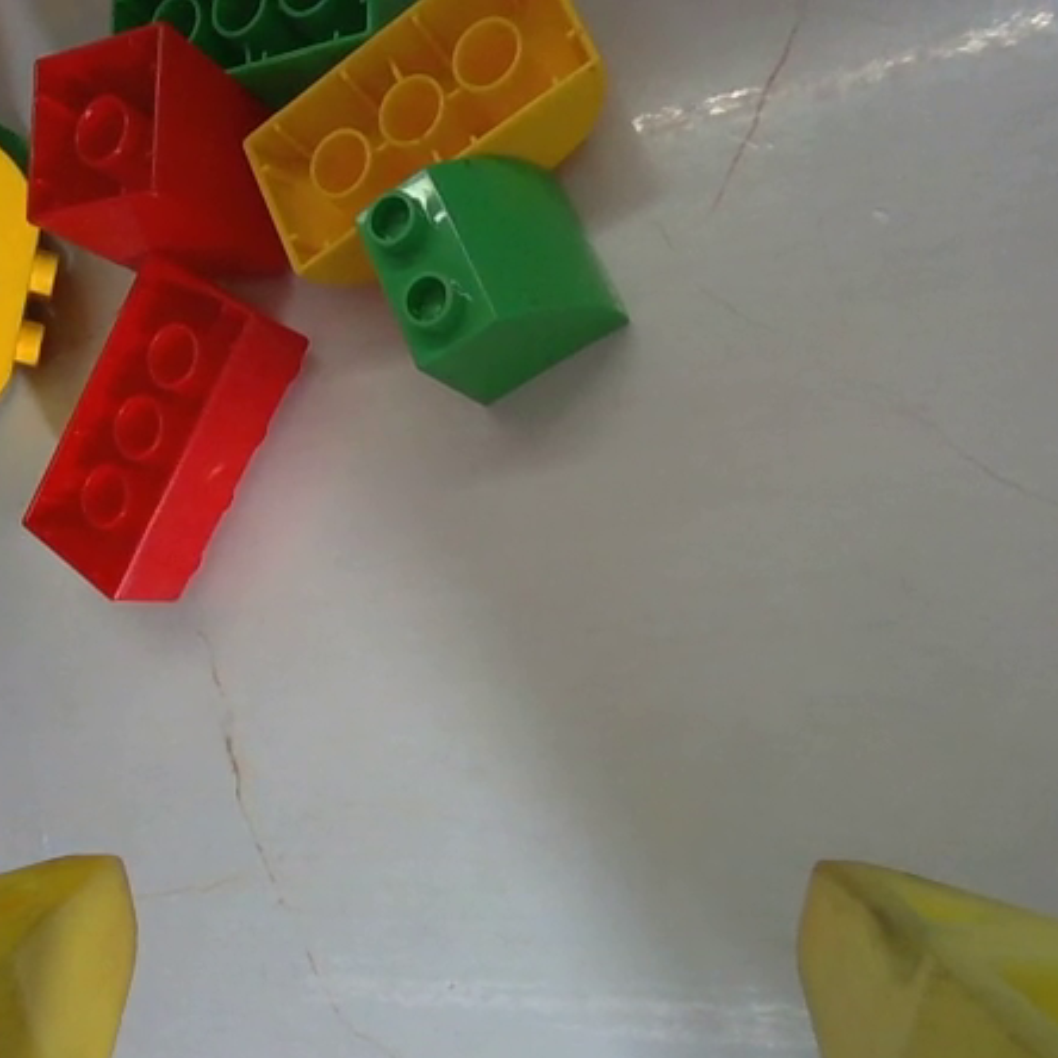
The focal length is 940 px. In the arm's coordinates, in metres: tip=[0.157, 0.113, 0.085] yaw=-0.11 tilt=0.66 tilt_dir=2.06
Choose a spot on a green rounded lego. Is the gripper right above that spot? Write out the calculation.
Green rounded lego: at (492, 272)
Going straight down, the gripper lands at: (643, 789)
Offset right in the image ≈ -0.016 m
Offset up in the image ≈ 0.085 m
Image right, in the arm's axes = (cos(yaw), sin(yaw)) = (cos(-0.11), sin(-0.11)) = (0.994, -0.110)
Image up, in the arm's axes = (-sin(yaw), cos(yaw)) = (0.110, 0.994)
Move = offset right × image right + offset up × image up = -0.016 × (0.994, -0.110) + 0.085 × (0.110, 0.994) = (-0.007, 0.086) m
Target = tip + move = (0.157, 0.113) + (-0.007, 0.086) = (0.150, 0.199) m
Distance to move = √((-0.007)² + 0.086²) = 0.086 m
Lined up (within 0.02 m)? 0.086 ≥ 0.02, so no
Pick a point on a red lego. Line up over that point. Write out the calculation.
Red lego: at (160, 461)
Going straight down, the gripper lands at: (643, 789)
Offset right in the image ≈ -0.090 m
Offset up in the image ≈ 0.060 m
Image right, in the arm's axes = (cos(yaw), sin(yaw)) = (cos(-0.11), sin(-0.11)) = (0.994, -0.110)
Image up, in the arm's axes = (-sin(yaw), cos(yaw)) = (0.110, 0.994)
Move = offset right × image right + offset up × image up = -0.090 × (0.994, -0.110) + 0.060 × (0.110, 0.994) = (-0.083, 0.070) m
Target = tip + move = (0.157, 0.113) + (-0.083, 0.070) = (0.074, 0.183) m
Distance to move = √((-0.083)² + 0.070²) = 0.109 m
Lined up before moving (within 0.02 m)? 0.109 ≥ 0.02, so no
